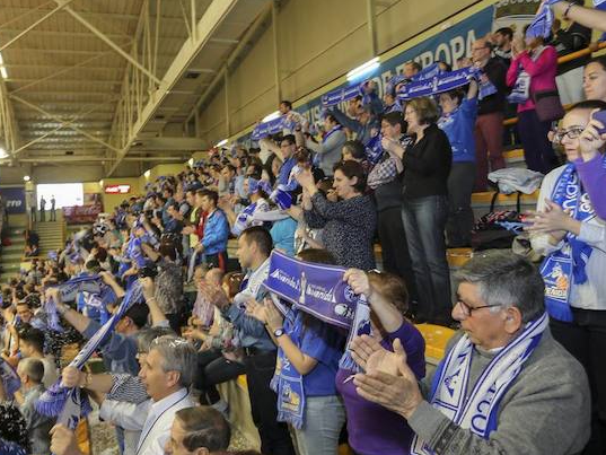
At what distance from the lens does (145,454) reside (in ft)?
6.97

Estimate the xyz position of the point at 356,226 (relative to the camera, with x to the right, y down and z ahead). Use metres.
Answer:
(0.34, -0.01, 3.57)

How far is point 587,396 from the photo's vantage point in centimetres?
152

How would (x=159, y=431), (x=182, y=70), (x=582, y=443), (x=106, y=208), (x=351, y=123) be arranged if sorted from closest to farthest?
(x=582, y=443) → (x=159, y=431) → (x=351, y=123) → (x=182, y=70) → (x=106, y=208)

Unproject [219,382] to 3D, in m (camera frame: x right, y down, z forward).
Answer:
(-0.66, 1.20, 3.98)

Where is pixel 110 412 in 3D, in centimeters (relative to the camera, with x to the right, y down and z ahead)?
(-118, 113, 304)

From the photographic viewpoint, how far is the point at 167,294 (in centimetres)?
457

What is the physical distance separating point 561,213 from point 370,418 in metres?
1.08

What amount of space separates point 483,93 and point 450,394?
3.79 meters

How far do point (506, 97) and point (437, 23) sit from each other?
3.62 meters

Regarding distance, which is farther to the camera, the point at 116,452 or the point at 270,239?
the point at 116,452

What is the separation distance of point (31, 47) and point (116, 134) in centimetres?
831

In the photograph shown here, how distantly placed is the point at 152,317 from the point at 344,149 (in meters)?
2.32

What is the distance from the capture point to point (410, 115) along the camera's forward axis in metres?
3.82

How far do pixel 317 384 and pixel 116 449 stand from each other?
2908 millimetres

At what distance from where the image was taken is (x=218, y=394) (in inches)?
188

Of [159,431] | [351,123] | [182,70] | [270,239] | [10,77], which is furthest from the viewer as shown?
[10,77]

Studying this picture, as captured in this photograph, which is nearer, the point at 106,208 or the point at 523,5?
the point at 523,5

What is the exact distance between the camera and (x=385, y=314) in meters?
1.99

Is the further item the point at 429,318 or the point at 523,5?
the point at 523,5

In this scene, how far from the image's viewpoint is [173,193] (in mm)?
11915

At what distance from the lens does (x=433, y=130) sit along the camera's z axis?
12.3 feet

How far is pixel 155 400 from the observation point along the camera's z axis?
2413 millimetres
